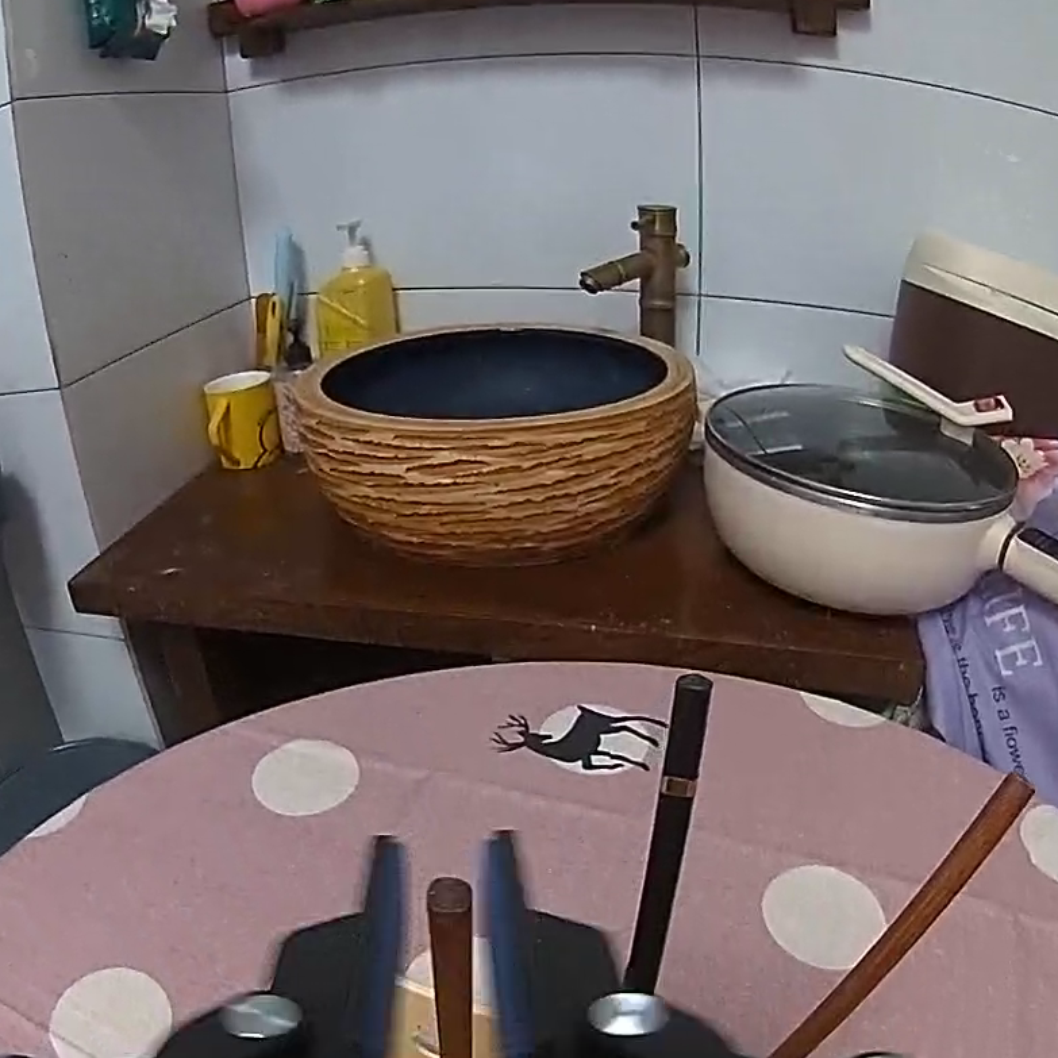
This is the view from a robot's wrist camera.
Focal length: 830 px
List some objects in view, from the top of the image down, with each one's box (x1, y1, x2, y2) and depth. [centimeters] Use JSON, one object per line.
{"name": "bronze faucet", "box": [578, 205, 690, 346], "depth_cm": 81.1}
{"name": "yellow soap bottle", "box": [315, 220, 400, 358], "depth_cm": 95.0}
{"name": "round woven sink basin", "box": [297, 326, 696, 565], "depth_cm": 62.4}
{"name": "yellow mug", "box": [203, 370, 282, 470], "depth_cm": 95.3}

